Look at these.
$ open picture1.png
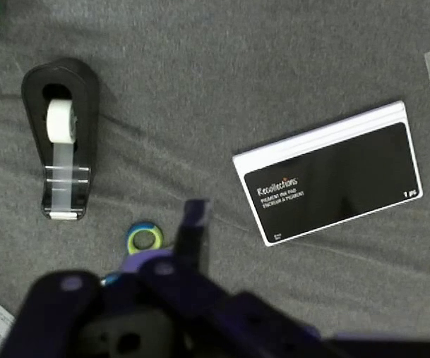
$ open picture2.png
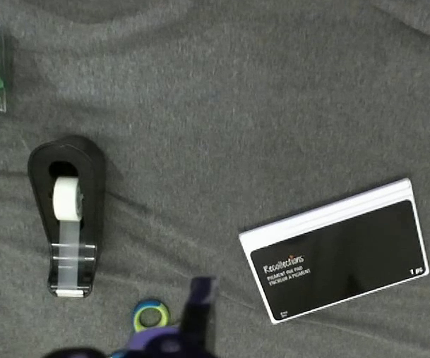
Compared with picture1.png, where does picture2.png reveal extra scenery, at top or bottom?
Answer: top
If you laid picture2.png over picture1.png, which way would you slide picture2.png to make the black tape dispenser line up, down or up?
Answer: up
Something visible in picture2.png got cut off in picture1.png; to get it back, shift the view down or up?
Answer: up
